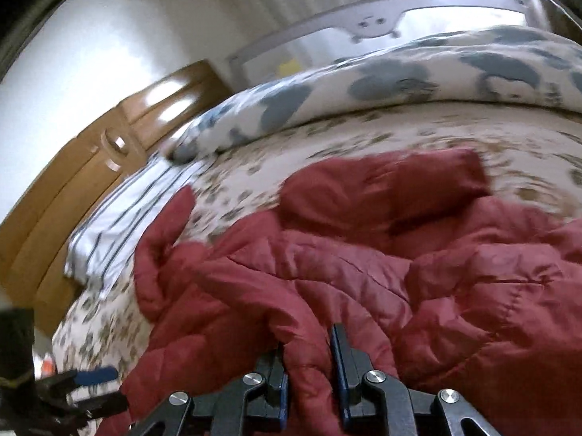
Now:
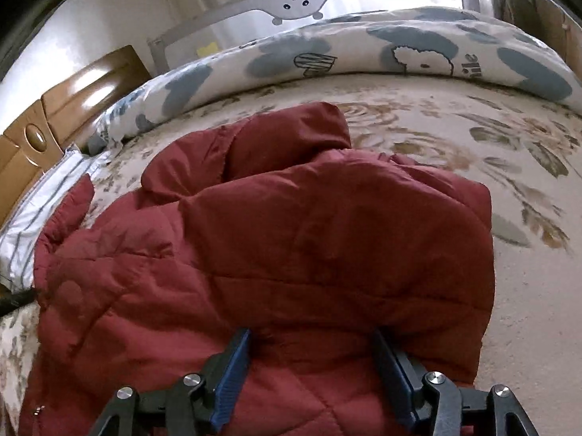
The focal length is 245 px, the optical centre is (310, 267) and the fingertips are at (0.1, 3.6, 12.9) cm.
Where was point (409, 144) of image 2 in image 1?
[529, 190]
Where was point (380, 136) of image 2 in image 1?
[503, 179]
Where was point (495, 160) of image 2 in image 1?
out of view
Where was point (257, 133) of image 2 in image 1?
[421, 174]
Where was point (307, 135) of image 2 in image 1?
[465, 183]
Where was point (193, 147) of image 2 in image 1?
[341, 176]
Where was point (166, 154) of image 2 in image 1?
[310, 179]
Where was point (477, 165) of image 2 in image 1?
[580, 212]
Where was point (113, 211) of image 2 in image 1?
[250, 228]
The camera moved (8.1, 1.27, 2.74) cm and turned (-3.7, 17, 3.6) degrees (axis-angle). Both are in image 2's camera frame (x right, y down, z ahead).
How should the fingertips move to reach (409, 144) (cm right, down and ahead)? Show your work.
Match in image 1: (529, 190)
Lens distortion: too large to triangulate
Depth ≈ 22.8 cm
Right of the camera ≈ 10.8 cm
Down from the camera ≈ -13.4 cm
From the fingertips = (right, down, depth) − fingertips = (10.8, -13.4, 22.8) − (0.1, 3.6, 12.9) = (10.7, -17.0, 9.9) cm
Between the fingers? no
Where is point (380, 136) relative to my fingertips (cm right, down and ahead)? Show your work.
Match in image 1: (503, 179)
Lens distortion: too large to triangulate
Depth ≈ 24.6 cm
Right of the camera ≈ 8.1 cm
Down from the camera ≈ -15.2 cm
From the fingertips = (right, down, depth) − fingertips = (8.1, -15.2, 24.6) − (0.1, 3.6, 12.9) = (8.0, -18.8, 11.7) cm
Between the fingers? no
